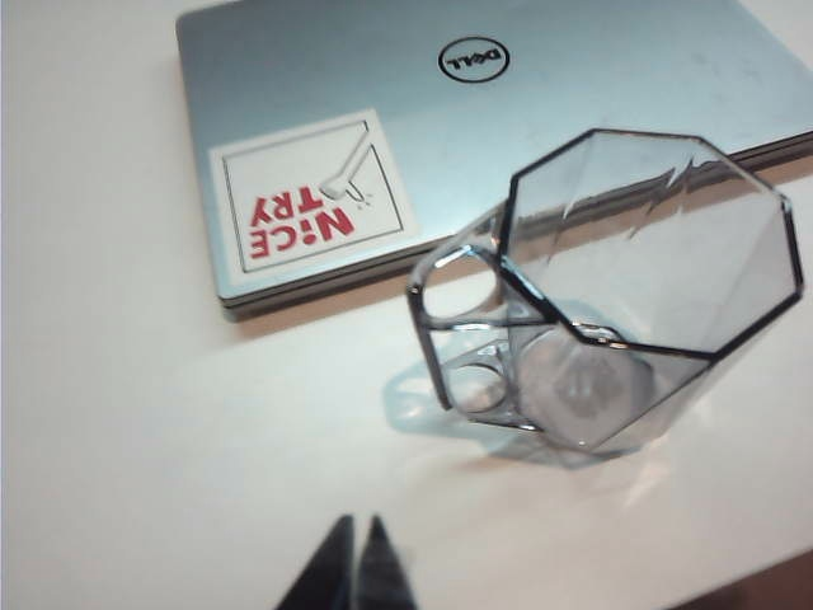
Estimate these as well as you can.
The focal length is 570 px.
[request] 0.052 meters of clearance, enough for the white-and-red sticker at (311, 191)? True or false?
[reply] False.
